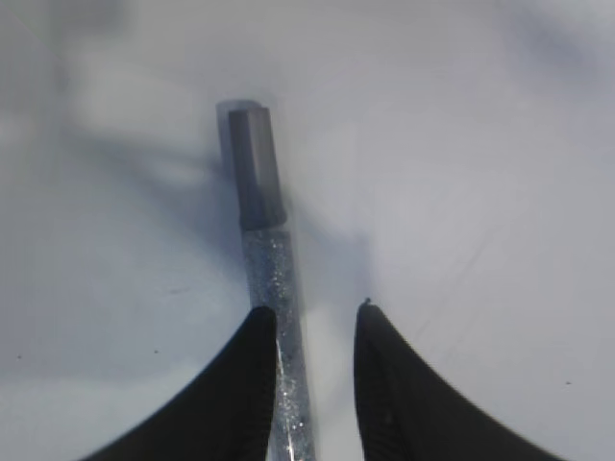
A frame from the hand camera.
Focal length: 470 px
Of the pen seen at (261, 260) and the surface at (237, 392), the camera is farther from the pen seen at (261, 260).
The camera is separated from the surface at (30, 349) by 141 millimetres.
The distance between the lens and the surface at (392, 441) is 77 millimetres.
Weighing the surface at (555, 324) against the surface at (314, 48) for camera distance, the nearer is the surface at (314, 48).
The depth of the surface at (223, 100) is 133 millimetres.
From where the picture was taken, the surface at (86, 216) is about 135 millimetres away.
